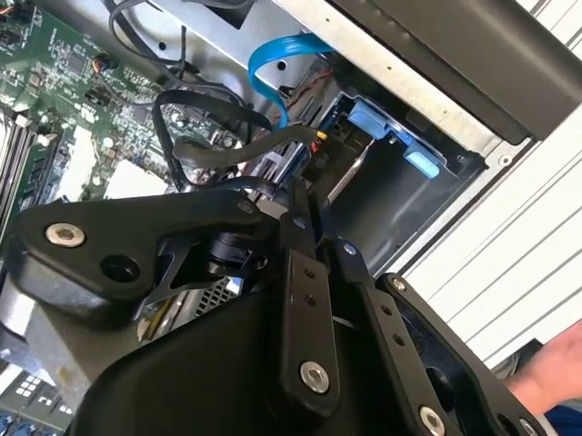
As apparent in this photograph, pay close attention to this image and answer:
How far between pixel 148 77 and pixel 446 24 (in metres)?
0.234

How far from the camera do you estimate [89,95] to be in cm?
28.4

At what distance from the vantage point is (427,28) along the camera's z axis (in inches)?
4.95

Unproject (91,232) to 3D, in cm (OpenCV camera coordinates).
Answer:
(-4.2, 0.3, 7.6)

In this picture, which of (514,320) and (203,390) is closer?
(203,390)

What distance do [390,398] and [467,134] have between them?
0.112 metres

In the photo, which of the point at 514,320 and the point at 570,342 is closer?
the point at 514,320

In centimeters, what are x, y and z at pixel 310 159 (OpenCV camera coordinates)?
(1.0, -2.7, 16.8)

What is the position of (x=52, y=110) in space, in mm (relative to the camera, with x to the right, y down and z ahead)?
(-198, -89, 297)

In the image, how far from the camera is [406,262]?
17.4 cm

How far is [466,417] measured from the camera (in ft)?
0.269

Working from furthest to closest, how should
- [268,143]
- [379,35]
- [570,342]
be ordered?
[570,342], [268,143], [379,35]

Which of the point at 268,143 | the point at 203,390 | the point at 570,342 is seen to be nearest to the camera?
the point at 203,390

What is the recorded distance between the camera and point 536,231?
341mm

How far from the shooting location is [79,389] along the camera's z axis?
63 millimetres

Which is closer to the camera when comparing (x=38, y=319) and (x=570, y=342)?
(x=38, y=319)

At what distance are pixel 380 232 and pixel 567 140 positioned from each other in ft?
0.714

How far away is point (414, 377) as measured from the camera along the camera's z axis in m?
0.074

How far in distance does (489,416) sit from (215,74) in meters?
0.279

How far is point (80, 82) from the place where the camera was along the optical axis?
0.286 meters

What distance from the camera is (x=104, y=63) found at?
0.267m

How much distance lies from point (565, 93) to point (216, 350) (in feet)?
0.496

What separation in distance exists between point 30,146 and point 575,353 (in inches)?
27.41
